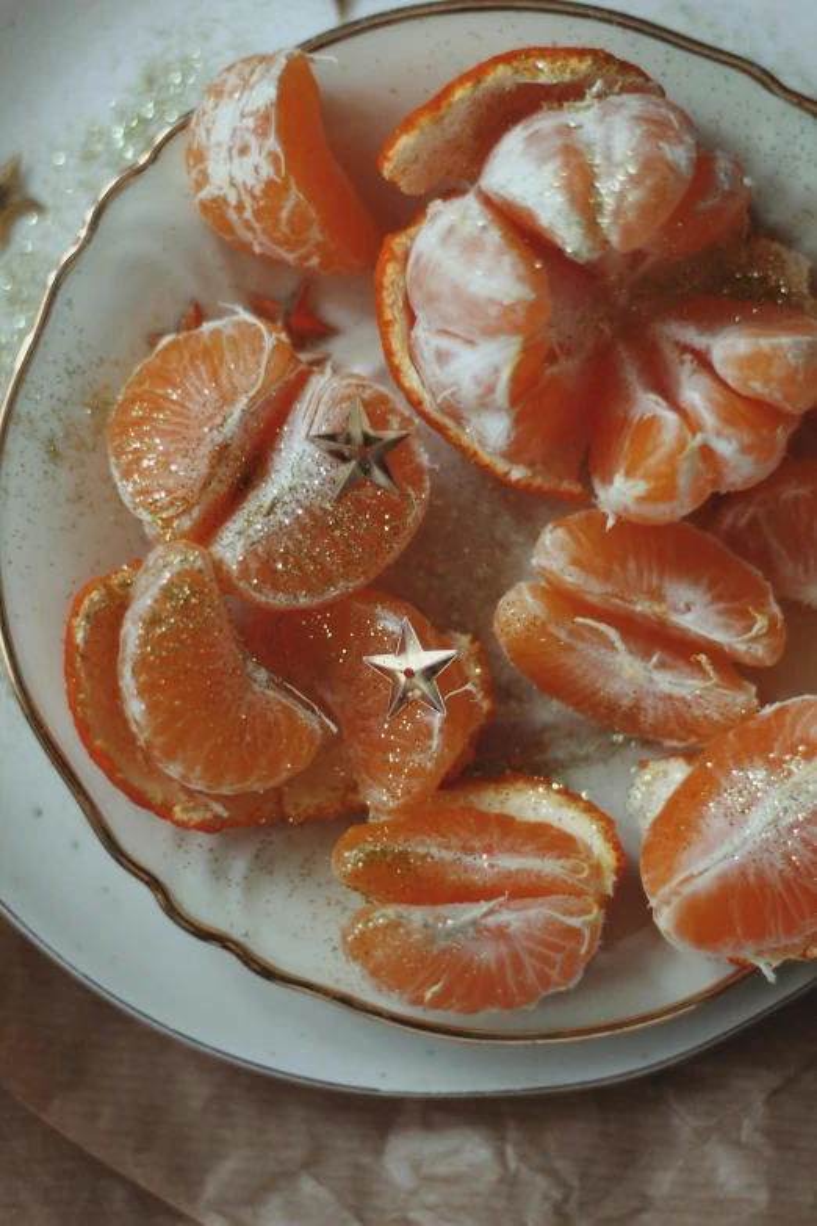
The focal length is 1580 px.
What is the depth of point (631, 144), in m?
0.247
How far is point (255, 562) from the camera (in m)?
0.264
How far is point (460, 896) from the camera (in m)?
0.267
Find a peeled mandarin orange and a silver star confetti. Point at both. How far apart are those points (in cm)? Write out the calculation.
Peeled mandarin orange: at (615, 307), depth ≈ 27.2 cm
Silver star confetti: at (360, 451), depth ≈ 25.8 cm
Gap in the image plane ≈ 5.1 cm
Depth gap = 27.2 - 25.8 = 1.4 cm
Total distance = √(gap in the image plane² + depth gap²) = √(5.1² + 1.4²) = 5.3 cm
